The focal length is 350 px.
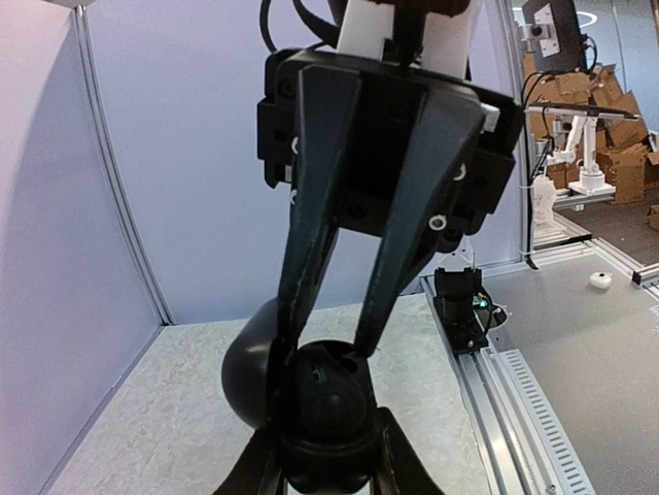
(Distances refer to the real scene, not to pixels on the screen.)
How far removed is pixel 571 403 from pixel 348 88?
54.9cm

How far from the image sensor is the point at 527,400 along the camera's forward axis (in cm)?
43.5

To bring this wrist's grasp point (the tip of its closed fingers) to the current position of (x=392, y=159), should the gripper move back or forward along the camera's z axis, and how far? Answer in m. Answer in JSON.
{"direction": "forward", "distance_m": 0.031}

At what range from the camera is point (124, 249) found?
84.5 cm

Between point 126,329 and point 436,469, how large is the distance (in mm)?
780

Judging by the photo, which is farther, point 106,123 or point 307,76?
point 106,123

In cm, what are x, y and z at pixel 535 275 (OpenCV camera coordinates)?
(50.8, 8.1, 74.6)

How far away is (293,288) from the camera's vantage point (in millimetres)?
81

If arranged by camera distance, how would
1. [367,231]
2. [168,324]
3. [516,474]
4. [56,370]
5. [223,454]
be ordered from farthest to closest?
[168,324] > [56,370] > [223,454] > [516,474] > [367,231]

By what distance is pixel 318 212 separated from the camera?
0.082 meters

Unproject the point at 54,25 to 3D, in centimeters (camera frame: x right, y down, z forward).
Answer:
(-68.2, -54.2, 57.5)

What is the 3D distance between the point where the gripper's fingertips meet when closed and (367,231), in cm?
7.9

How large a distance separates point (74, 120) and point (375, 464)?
0.950m

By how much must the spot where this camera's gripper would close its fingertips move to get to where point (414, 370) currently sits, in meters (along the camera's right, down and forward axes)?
(0.153, 0.171, 0.480)

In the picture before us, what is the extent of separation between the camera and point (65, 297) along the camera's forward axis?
602 mm

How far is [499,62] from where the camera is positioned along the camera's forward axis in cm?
66.8

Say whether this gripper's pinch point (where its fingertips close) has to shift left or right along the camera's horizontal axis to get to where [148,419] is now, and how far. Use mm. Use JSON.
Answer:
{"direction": "left", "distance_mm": 341}

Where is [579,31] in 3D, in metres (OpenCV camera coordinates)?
(0.483, -0.403, 0.466)

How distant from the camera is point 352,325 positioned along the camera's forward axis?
2.443ft

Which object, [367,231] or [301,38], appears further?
[301,38]

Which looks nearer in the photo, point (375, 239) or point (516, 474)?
point (516, 474)

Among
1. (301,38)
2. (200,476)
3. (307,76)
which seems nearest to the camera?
(307,76)

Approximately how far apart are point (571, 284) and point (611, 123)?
3.649 m

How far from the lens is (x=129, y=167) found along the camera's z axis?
2.676ft

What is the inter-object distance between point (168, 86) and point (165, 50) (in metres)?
0.094

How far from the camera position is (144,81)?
0.735 metres

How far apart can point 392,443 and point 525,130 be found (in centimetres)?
83.6
